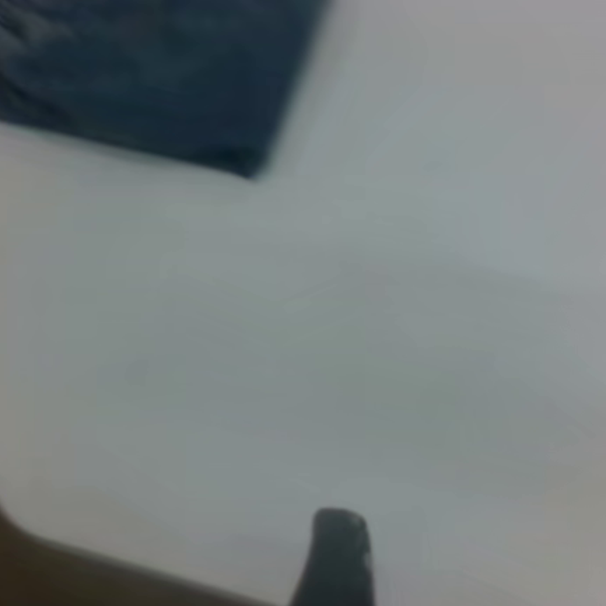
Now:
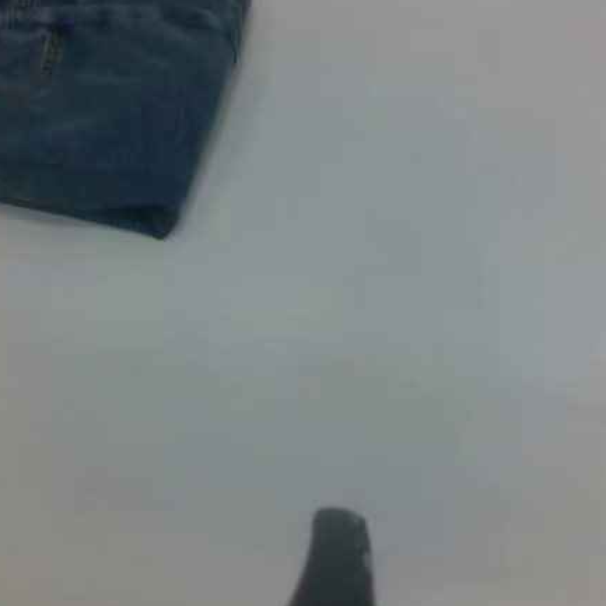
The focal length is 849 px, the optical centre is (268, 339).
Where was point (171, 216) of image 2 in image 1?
[257, 156]
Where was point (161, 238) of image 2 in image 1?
[248, 177]
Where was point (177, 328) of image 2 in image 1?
[263, 270]
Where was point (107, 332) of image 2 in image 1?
[198, 273]
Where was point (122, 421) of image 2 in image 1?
[212, 357]
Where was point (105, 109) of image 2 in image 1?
[199, 54]
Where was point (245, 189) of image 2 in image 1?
[332, 134]
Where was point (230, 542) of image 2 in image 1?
[310, 472]
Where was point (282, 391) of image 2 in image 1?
[361, 334]
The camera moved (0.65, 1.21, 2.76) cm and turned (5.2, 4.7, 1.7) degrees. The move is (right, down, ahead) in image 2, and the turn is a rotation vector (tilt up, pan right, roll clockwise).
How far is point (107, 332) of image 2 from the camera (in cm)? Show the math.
Match in image 1: (198, 273)
Lens distortion: small
Without the rotation = (198, 273) rotated by (-5.2, -4.7, -1.7) degrees = (127, 353)
Shift in y = 353 - 332 = 21 px
Pixels from centre = 353 - 339 = 14 px
Depth = (focal length · move down - pixels from centre · move ahead) / shift = (849 · 1.21 - 14 · 2.76) / 21 = (1027.29 - 38.64) / 21 = 988.65 / 21 = 47.1 cm
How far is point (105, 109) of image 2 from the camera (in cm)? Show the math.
Match in image 1: (199, 54)
Lens distortion: small
Without the rotation = (199, 54) rotated by (-5.2, -4.7, -1.7) degrees = (124, 138)
Shift in y = 138 - 109 = 29 px
Pixels from centre = 138 - 339 = -201 px
Depth = (focal length · move down - pixels from centre · move ahead) / shift = (849 · 1.21 - (-201) · 2.76) / 29 = (1027.29 - (-554.76)) / 29 = 1582.05 / 29 = 54.6 cm
